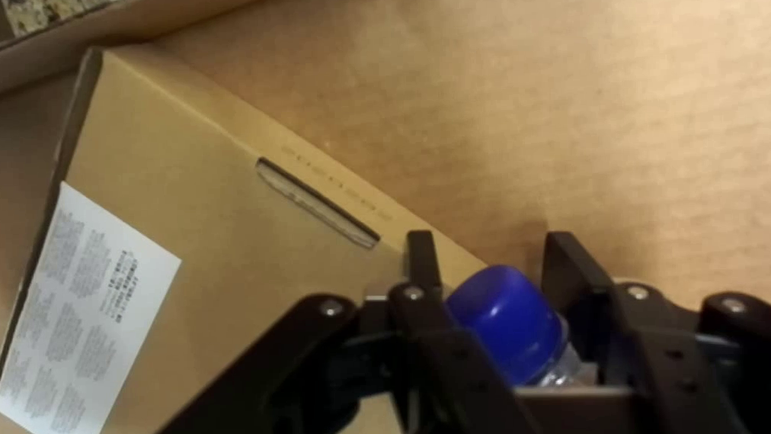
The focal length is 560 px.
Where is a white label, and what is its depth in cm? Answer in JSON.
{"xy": [85, 323], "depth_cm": 20.6}
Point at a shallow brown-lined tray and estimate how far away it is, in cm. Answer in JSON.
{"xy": [626, 93], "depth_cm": 16.4}
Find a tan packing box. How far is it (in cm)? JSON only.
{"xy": [224, 307], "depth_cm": 19.0}
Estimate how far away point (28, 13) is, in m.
0.208
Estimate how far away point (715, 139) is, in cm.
16.2
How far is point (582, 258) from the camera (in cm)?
15.0
